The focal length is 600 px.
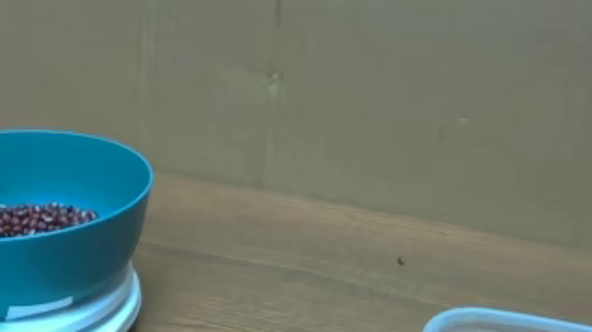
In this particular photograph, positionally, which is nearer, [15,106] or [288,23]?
[288,23]

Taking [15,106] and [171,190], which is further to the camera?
[15,106]

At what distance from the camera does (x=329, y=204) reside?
629 millimetres

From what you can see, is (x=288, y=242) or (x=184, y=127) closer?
(x=288, y=242)

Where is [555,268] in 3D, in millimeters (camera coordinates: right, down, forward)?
(242, 95, 548)

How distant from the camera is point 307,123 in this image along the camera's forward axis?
2.028 ft

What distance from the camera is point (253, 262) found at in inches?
19.77

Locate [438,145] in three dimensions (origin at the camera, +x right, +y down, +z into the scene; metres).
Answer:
(0.141, -0.019, 0.592)

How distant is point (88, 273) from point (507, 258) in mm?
383

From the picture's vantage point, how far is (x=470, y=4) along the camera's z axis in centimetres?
54.9

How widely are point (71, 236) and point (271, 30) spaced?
13.49 inches

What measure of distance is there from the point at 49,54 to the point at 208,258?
1.057 feet

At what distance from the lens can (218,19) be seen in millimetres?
610

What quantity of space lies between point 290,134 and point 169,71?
0.466ft

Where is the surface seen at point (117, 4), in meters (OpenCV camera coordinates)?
(-0.181, -0.163, 0.631)

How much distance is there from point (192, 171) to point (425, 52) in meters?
0.28

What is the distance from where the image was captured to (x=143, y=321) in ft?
1.36

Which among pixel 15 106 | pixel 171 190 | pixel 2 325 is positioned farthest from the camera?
pixel 15 106

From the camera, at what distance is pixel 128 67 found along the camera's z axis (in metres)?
0.65

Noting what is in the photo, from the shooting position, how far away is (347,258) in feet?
1.72

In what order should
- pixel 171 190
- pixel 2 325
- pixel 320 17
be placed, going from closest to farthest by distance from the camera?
pixel 2 325
pixel 320 17
pixel 171 190

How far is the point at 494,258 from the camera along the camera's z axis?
552 mm

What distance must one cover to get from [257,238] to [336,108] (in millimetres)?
157
